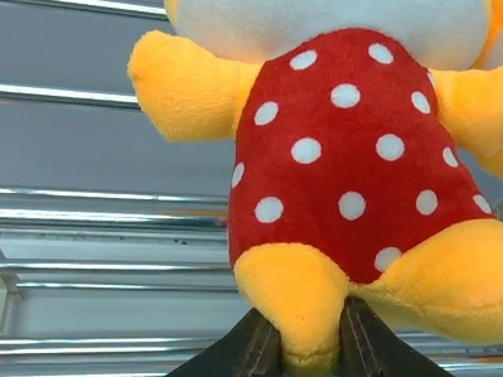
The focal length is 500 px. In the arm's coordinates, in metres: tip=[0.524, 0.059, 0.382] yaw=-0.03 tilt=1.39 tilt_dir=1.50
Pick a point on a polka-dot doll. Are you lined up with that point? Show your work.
Polka-dot doll: at (322, 51)
Spot straight below the gripper: (302, 300)
Offset right in the picture: about -0.002 m
Offset up in the picture: about 0.066 m
Picture right, in the arm's axes = (cos(yaw), sin(yaw)) = (cos(-0.03), sin(-0.03)) = (1.000, -0.030)
Picture up, in the arm's axes = (-sin(yaw), cos(yaw)) = (0.030, 1.000)
Move = offset right * picture right + offset up * picture up = -0.002 * (1.000, -0.030) + 0.066 * (0.030, 1.000) = (0.000, 0.066) m
Target = tip + move = (0.524, 0.059) + (0.000, 0.066) = (0.524, 0.125) m
Distance to move = sqrt(0.000^2 + 0.066^2) = 0.066 m
Lined up (within 0.02 m)? 0.066 >= 0.02, so no
